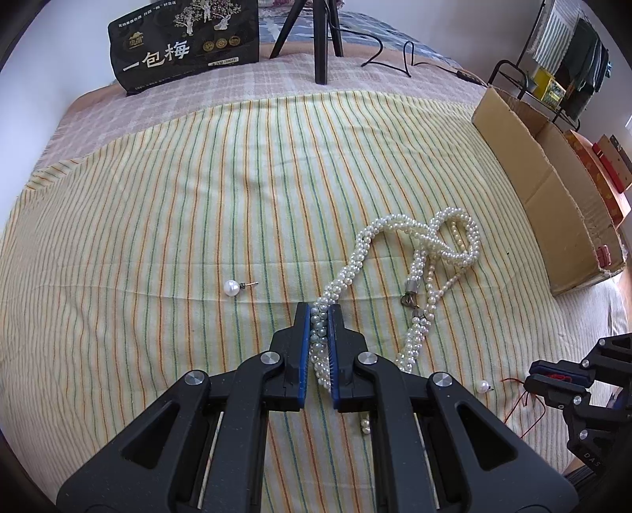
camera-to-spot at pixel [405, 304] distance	129 millimetres
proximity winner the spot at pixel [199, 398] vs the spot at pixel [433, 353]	the spot at pixel [199, 398]
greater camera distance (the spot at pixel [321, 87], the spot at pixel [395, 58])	the spot at pixel [395, 58]
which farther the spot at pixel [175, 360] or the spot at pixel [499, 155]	the spot at pixel [499, 155]
